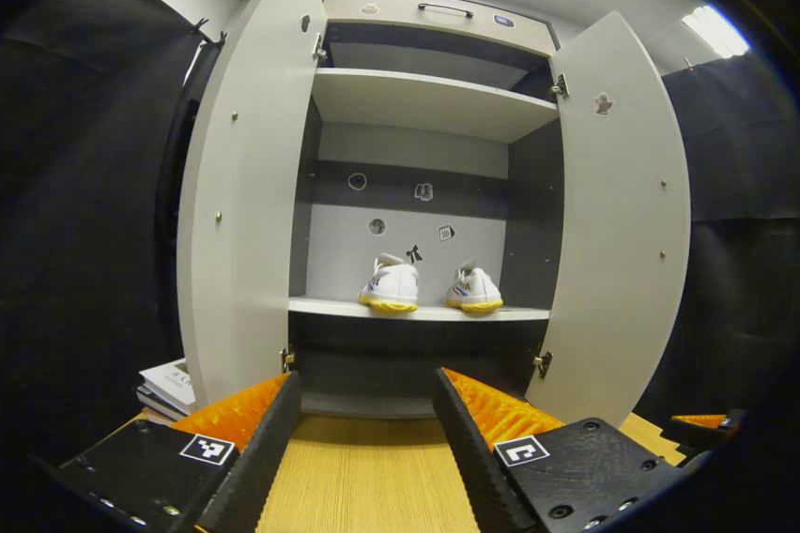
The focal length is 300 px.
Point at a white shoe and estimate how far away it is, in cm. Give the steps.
Position in the image: (391, 291)
Edges: (371, 278), (417, 293)
Span in the image = sqrt((417 - 371)^2 + (293 - 278)^2) = 48 px
Physical span ≈ 6.4 cm
Depth = focal length * physical span / span in the image = 300 * 6.4 / 48 = 40.0 cm
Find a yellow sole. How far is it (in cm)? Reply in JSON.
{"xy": [478, 308], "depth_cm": 39.9}
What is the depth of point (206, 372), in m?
0.186
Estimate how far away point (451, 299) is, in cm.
50.9
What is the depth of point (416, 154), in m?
0.644
